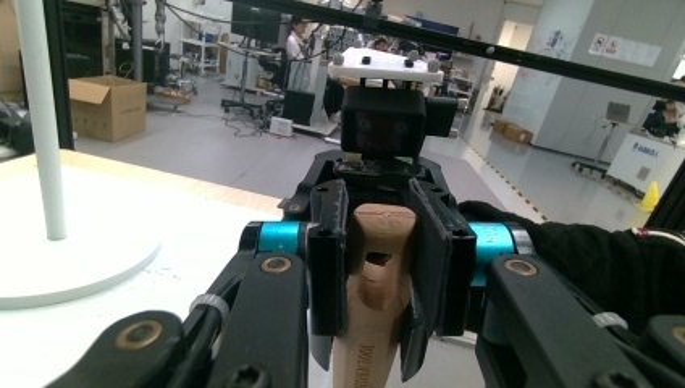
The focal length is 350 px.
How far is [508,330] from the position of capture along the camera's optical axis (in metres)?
0.061

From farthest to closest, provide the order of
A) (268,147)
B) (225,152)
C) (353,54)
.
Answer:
1. (268,147)
2. (225,152)
3. (353,54)

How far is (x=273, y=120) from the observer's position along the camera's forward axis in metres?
3.245

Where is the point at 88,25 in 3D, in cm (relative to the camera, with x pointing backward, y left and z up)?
(-289.7, 212.1, 140.7)

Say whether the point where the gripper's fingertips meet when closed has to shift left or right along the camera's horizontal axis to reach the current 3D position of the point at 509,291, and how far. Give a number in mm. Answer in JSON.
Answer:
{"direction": "right", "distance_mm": 20}

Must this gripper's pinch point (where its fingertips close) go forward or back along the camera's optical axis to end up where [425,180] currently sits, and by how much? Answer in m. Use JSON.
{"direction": "forward", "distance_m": 0.070}

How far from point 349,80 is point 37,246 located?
39.6cm

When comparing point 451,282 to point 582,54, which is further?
point 582,54

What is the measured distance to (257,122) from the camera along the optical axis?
347.4 centimetres

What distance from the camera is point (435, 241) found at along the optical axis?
0.081 metres

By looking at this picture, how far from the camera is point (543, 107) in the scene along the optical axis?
4675 mm

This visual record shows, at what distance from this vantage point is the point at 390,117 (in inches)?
6.58

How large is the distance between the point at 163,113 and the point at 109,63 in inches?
25.31

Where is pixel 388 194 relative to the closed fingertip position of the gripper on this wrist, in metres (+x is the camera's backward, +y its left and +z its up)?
(-0.063, -0.014, 0.007)

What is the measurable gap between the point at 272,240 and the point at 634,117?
564.6 cm

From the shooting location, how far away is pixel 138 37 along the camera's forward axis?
9.982 ft

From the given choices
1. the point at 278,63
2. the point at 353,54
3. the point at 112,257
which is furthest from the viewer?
the point at 278,63

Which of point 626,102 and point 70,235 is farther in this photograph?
point 626,102

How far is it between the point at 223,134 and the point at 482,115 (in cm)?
383.0

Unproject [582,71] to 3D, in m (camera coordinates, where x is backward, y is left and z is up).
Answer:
(-0.919, -0.634, 0.322)

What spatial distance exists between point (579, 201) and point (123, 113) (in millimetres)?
3887

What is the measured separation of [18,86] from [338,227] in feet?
11.284

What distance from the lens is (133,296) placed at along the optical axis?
0.347 m

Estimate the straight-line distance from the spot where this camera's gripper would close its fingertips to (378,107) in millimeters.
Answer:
71

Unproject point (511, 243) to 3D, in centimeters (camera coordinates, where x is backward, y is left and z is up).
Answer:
(-8.1, -3.9, -1.1)

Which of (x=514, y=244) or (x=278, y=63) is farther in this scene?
(x=278, y=63)

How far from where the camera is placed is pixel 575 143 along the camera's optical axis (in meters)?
4.631
